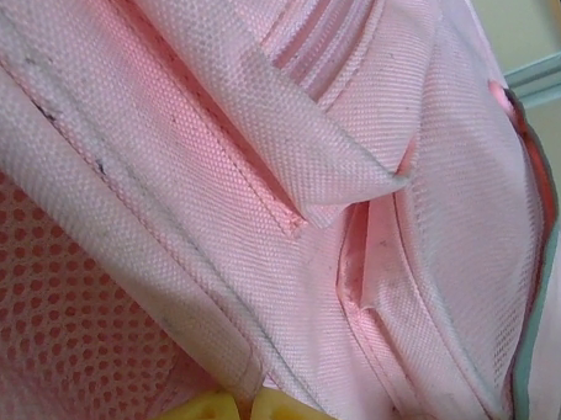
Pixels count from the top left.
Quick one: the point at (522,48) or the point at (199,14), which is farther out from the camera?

the point at (522,48)

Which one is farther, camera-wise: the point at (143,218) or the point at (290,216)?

the point at (290,216)

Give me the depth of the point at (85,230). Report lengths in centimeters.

7.7 cm

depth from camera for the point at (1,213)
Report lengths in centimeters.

8.5 cm

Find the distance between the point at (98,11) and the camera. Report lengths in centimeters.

8.2 cm

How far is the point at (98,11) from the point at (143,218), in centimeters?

3.6 cm

